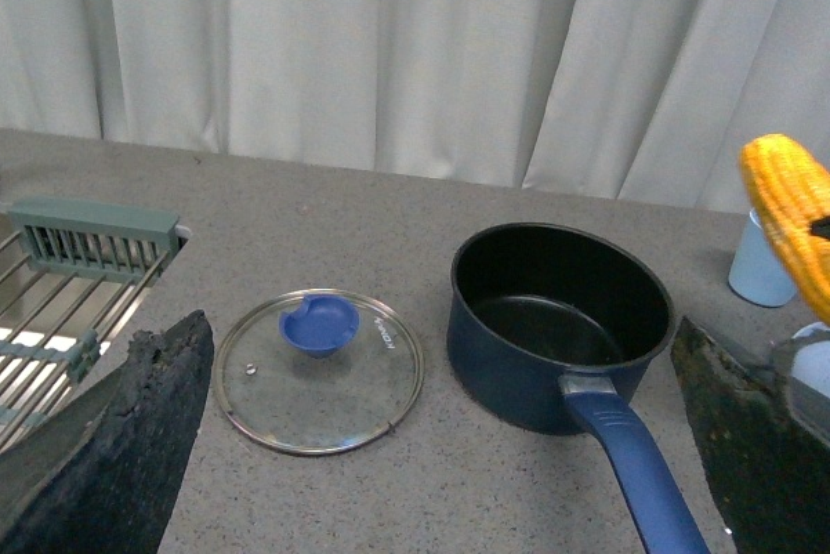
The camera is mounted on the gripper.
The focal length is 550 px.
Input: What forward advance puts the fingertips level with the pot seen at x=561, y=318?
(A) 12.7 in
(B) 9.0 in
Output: A
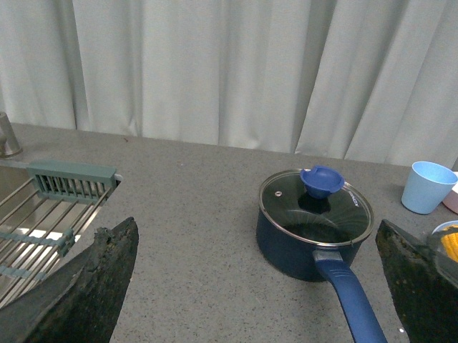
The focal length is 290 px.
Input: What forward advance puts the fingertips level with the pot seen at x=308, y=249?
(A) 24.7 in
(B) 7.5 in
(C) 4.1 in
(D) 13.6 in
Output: B
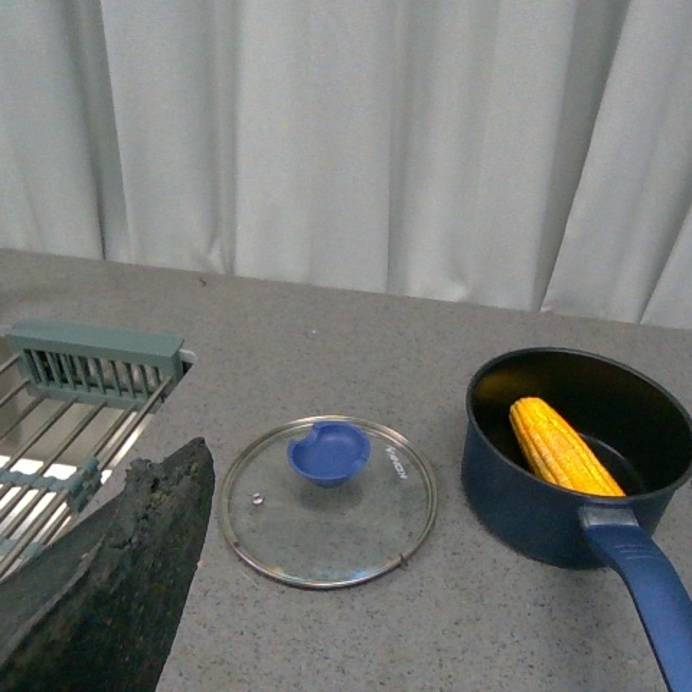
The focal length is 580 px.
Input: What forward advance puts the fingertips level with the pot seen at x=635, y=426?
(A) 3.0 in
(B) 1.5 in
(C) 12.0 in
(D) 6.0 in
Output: C
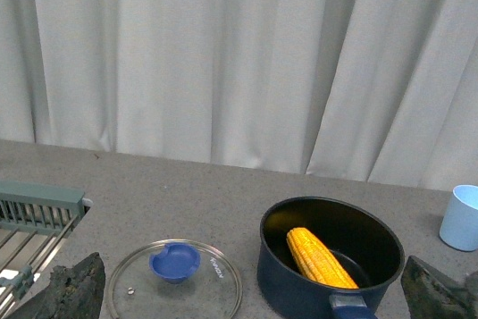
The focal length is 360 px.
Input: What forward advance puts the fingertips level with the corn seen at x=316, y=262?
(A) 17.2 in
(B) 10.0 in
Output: B
